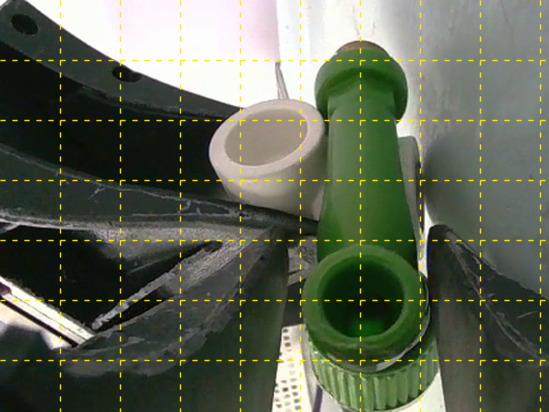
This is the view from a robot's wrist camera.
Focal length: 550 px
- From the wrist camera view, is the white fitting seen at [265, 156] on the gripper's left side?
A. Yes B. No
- A. Yes
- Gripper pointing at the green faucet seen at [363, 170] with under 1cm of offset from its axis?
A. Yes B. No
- B. No
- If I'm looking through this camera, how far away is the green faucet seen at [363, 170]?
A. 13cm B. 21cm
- A. 13cm
